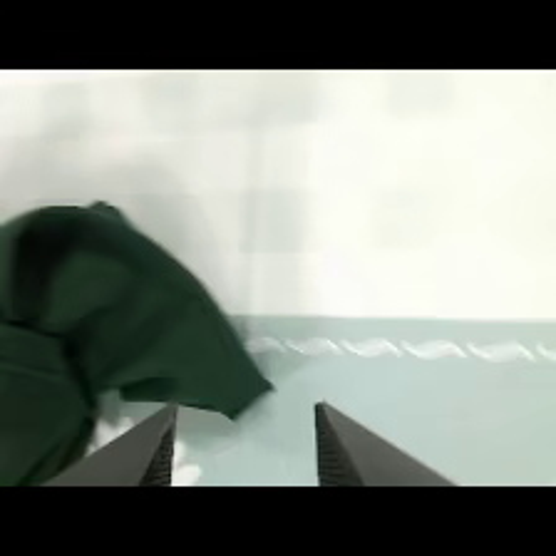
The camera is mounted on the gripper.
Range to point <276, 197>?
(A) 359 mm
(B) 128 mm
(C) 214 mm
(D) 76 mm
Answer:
A
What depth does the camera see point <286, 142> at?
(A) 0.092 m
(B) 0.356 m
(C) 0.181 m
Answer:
B
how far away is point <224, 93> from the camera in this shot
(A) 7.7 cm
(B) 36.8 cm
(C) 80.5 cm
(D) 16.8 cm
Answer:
B
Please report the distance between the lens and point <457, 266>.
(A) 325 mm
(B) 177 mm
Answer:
A
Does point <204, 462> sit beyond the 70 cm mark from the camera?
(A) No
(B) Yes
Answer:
A
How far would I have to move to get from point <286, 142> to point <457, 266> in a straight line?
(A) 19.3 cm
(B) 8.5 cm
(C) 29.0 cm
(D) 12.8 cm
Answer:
D
